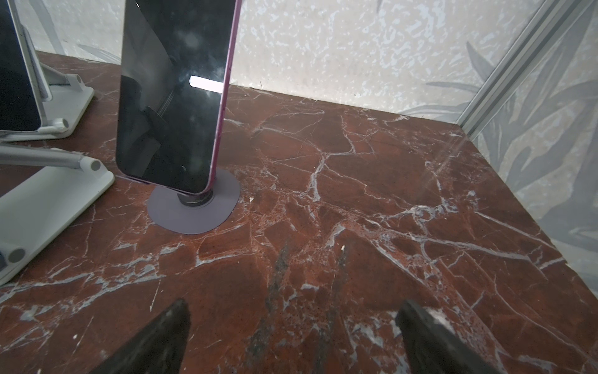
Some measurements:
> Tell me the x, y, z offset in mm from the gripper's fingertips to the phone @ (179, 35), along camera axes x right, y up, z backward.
(-70, 142, -40)
